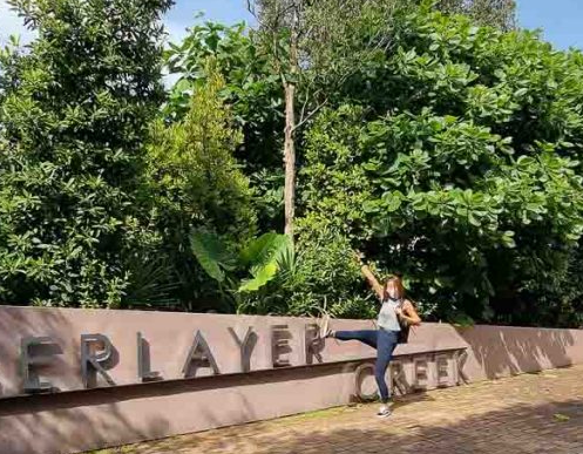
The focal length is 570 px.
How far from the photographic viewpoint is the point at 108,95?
640 centimetres

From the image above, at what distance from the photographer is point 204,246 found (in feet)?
24.1

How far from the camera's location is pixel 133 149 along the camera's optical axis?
21.7 ft

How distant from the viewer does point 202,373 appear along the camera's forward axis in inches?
252

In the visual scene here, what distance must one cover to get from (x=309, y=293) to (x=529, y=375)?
16.6 ft

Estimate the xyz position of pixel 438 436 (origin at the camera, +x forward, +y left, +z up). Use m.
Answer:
(6.03, -1.59, -2.28)

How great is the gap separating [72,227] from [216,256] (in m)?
1.87

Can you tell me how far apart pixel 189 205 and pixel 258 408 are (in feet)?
9.65

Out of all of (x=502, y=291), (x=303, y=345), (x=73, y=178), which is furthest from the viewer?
(x=502, y=291)

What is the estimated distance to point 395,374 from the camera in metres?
8.30

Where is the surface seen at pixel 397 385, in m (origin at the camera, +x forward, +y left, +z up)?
(8.31, -1.57, -2.36)

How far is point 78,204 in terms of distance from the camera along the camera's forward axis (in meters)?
6.18

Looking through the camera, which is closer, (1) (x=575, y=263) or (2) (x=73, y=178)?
(2) (x=73, y=178)

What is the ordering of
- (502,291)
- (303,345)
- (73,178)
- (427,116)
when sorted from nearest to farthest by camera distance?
1. (73,178)
2. (303,345)
3. (427,116)
4. (502,291)

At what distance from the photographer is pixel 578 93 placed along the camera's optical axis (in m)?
10.5

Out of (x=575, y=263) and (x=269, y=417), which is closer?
(x=269, y=417)

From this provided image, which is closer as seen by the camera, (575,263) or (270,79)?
(270,79)

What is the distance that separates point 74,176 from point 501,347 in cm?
764

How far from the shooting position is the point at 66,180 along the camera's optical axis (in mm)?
6163

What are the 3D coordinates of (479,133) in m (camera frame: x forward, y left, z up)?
(8.32, -2.71, 1.33)

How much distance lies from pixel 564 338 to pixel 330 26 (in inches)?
309

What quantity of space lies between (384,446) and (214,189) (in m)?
4.23

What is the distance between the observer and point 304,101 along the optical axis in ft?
29.6
